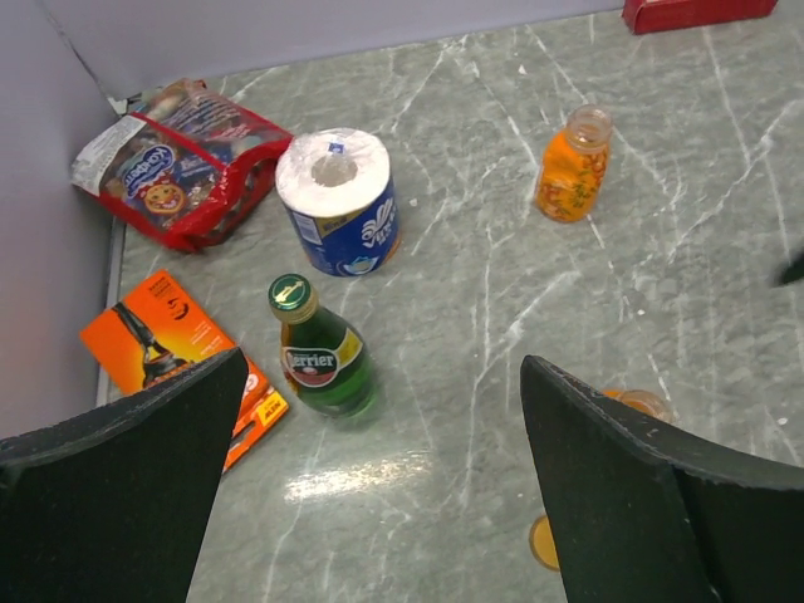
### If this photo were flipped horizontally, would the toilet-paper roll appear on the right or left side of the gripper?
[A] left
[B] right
B

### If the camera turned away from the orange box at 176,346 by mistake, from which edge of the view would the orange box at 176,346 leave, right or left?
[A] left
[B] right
A

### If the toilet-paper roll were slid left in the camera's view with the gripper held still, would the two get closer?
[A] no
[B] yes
A

